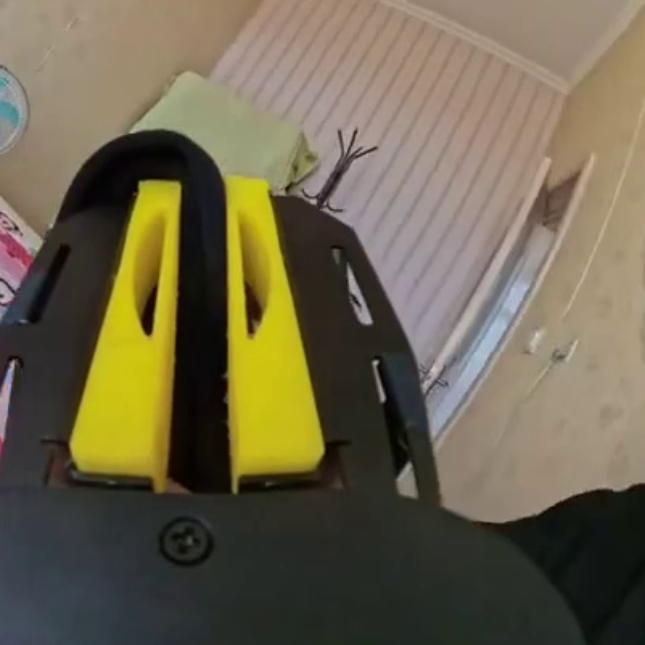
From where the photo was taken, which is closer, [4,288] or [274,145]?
[4,288]

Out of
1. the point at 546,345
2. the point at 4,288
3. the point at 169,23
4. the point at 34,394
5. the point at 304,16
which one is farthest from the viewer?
the point at 304,16

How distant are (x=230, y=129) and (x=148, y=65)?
57.7 cm

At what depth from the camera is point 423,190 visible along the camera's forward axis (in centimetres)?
253.9

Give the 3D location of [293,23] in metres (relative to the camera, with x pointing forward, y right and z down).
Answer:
(2.482, -0.111, -1.893)

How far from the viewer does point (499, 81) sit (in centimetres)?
251.5

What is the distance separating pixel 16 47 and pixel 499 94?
268.3cm

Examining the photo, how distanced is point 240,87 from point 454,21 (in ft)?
4.879

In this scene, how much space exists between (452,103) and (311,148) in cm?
92.9

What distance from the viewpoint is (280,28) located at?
247.8 cm

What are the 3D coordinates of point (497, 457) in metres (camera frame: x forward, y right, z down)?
(1.330, 0.523, 0.415)

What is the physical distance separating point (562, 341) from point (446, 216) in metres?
1.365

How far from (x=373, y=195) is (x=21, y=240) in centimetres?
188.1

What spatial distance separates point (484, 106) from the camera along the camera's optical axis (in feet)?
8.274

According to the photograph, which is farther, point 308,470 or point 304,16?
point 304,16

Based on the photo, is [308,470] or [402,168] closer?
[308,470]

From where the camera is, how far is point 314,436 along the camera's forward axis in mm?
74

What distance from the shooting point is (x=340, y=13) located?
2.487 meters

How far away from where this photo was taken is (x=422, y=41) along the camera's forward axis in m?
2.503

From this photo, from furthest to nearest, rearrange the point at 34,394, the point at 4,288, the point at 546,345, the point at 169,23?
the point at 169,23 → the point at 546,345 → the point at 4,288 → the point at 34,394

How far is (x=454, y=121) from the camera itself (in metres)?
2.527

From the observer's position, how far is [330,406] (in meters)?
0.078

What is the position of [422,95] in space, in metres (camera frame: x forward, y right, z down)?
(2.521, 0.663, -1.319)
